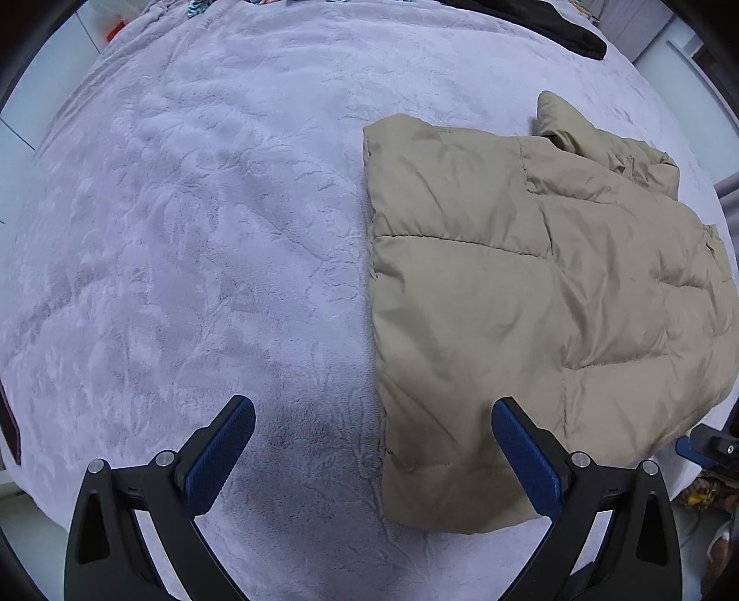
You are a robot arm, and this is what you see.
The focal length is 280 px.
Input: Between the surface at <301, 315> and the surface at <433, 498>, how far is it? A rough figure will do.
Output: 13 cm
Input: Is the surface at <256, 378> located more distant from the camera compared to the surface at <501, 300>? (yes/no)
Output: yes
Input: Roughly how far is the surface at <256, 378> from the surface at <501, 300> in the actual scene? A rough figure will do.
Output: 14 cm
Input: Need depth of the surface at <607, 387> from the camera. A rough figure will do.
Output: 14 cm
